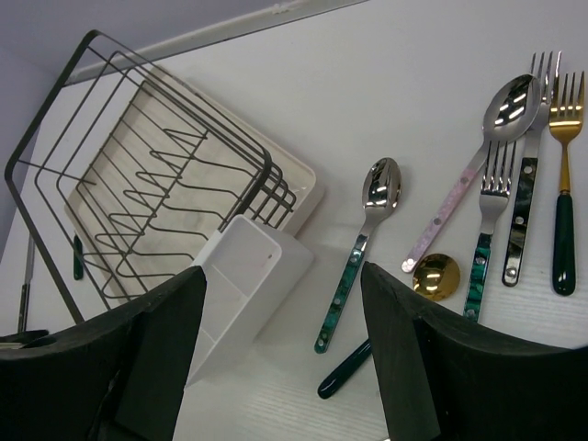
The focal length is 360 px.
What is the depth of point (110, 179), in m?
0.570
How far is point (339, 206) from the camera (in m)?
0.404
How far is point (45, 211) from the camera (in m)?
0.706
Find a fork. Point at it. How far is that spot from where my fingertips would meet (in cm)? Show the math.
Where the fingertips would meet: pixel (283, 270), depth ≈ 14.9 cm
Fork: pixel (566, 115), depth ≈ 31.0 cm
Ahead = object depth − fingertip depth = 31.0 − 14.9 = 16.1 cm
Right of the fingertips ≈ 23.9 cm
Down from the fingertips ≈ -11.3 cm
Distance = √(ahead² + right² + down²) = √(16.1² + 23.9² + (-11.3)²) = 31.0 cm
